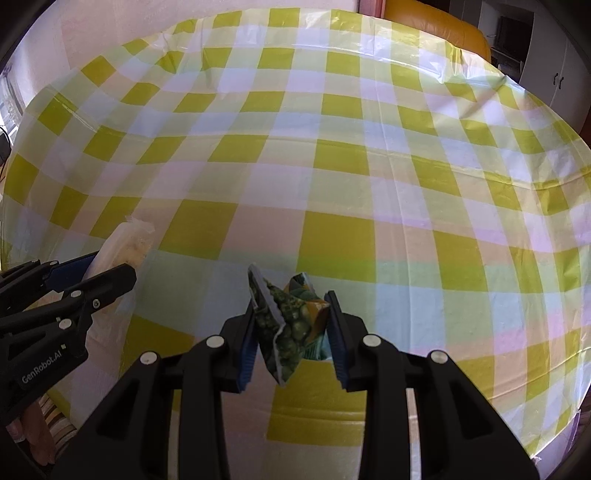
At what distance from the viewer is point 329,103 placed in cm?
27.4

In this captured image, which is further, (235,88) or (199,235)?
(235,88)

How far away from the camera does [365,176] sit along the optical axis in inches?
8.20

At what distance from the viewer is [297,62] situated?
0.291m

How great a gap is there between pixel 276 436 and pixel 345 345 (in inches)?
3.29

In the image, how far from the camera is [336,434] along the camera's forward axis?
97 mm

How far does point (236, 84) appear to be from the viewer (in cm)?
29.3

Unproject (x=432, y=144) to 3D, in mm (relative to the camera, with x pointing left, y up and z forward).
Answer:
(-181, 130, 240)

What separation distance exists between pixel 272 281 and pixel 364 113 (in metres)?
0.258

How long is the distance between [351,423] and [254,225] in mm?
156

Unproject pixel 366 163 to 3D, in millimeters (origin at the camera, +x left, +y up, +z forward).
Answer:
(-75, 83, 220)

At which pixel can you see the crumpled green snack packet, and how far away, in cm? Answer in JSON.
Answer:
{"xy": [292, 324], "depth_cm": 8.4}

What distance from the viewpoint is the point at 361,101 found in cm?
27.4

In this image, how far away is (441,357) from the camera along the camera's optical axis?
0.062 m

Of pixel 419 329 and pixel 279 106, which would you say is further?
pixel 279 106

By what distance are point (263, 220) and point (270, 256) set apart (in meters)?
0.034

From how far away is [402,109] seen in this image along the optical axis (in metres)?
0.268
